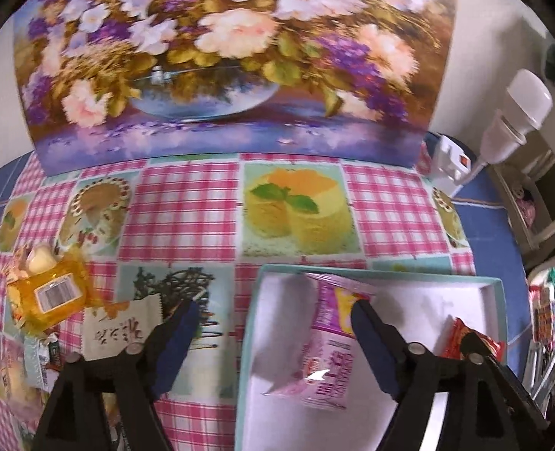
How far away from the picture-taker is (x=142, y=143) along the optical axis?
239mm

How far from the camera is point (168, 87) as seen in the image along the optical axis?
0.195 metres

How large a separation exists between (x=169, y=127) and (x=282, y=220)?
16.9cm

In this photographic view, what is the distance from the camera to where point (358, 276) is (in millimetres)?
177

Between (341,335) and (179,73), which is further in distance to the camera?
(179,73)

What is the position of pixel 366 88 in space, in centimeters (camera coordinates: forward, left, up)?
(20.7, -9.6, 15.1)

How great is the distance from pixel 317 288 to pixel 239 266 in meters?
0.075

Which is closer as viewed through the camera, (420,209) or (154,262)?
(154,262)

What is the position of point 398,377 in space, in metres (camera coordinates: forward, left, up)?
(0.059, -0.043, -0.052)

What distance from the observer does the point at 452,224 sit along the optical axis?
0.793ft

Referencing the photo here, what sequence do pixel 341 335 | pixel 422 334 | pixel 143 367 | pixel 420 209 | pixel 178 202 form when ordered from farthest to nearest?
pixel 420 209, pixel 178 202, pixel 422 334, pixel 341 335, pixel 143 367

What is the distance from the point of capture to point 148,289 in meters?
0.180

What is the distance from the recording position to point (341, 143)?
0.846 ft

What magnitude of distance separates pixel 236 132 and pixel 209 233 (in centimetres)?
11.9

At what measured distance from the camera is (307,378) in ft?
0.404

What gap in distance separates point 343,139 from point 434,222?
152mm

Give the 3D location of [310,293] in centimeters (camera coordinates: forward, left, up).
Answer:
(15.6, -2.3, -4.7)

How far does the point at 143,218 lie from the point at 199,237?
7.1 cm

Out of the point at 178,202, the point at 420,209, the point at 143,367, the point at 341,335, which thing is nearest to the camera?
the point at 143,367

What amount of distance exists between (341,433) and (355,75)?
0.338 m

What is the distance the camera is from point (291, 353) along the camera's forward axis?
161mm

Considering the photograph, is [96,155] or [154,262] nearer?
[154,262]

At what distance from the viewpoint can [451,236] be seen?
0.232 m
